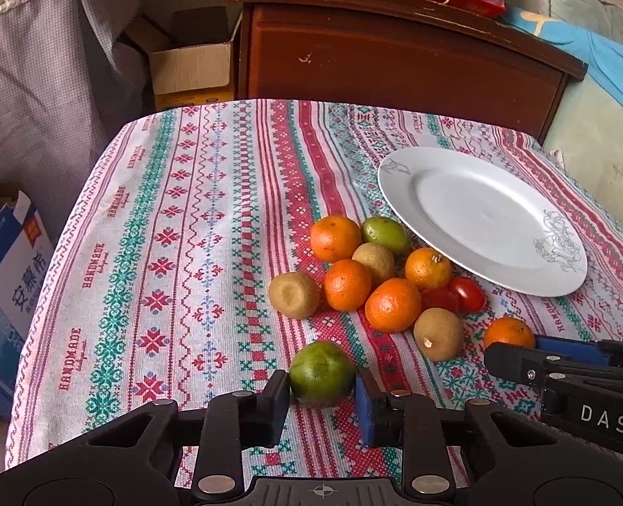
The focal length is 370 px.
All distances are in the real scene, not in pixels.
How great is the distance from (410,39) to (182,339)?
0.398 meters

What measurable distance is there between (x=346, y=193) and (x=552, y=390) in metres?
0.221

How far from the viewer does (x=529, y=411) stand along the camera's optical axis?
16.3 cm

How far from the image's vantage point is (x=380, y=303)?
18.8 centimetres

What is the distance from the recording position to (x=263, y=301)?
0.212m

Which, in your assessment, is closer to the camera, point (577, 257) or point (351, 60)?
point (577, 257)

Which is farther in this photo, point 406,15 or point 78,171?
point 78,171

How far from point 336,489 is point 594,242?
385 millimetres

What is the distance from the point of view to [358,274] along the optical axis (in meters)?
0.200

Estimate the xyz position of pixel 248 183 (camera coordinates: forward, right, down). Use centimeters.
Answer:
(29.9, -5.3, -5.9)

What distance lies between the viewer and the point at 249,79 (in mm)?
400

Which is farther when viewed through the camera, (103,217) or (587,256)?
(587,256)

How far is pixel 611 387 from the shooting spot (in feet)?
0.295

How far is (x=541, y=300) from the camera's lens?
228 mm

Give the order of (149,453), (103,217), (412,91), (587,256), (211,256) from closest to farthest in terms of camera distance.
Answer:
(149,453) → (211,256) → (103,217) → (587,256) → (412,91)

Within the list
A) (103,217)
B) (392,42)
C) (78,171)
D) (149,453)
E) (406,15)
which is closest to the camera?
(149,453)

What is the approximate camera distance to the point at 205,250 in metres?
0.231

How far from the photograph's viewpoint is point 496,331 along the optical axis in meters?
0.184

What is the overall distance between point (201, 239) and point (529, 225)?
11.33 inches

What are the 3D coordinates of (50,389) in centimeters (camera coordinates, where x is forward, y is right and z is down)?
(14.5, -13.8, 6.6)

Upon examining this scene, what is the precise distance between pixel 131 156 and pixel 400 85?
1.047 feet

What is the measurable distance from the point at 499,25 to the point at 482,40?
0.034 m

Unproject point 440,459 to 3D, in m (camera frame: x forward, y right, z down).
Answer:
(0.064, 0.027, 0.043)
